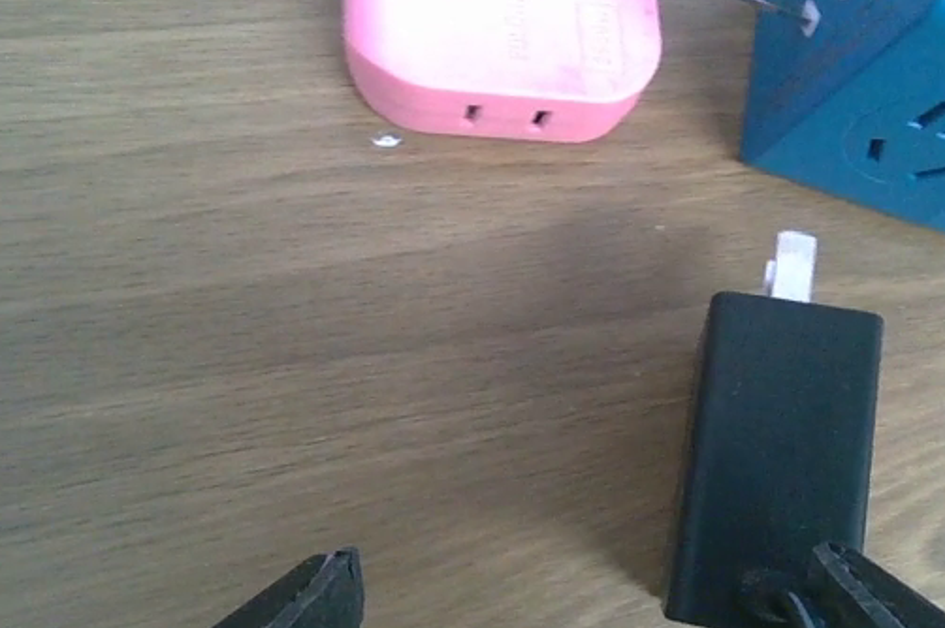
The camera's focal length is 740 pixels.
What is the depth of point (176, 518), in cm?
11.1
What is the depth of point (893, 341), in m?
0.158
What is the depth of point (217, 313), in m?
0.119
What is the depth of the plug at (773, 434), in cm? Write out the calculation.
True size ≈ 2.7 cm
Edges: (689, 422), (870, 449)
Size in the image = √((870 - 689)² + (449 - 422)²) = 183 px
Distance = focal length · true size / size in the image = 740 · 2.7 / 183 = 10.9 cm
